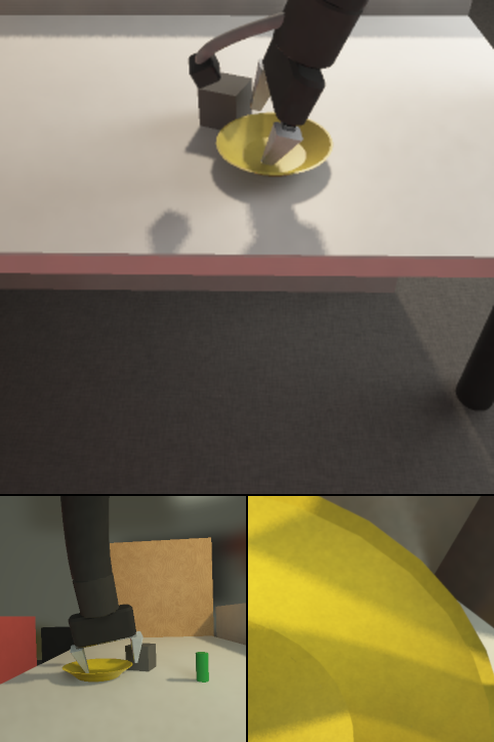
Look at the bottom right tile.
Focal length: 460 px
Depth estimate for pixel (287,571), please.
about 8.7cm
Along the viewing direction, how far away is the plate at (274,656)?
about 10.3cm
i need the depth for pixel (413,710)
about 10.8cm
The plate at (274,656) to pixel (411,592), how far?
about 3.6cm
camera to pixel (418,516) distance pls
about 10.4cm
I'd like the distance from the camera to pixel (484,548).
about 9.6cm
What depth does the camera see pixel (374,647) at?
about 10.0cm
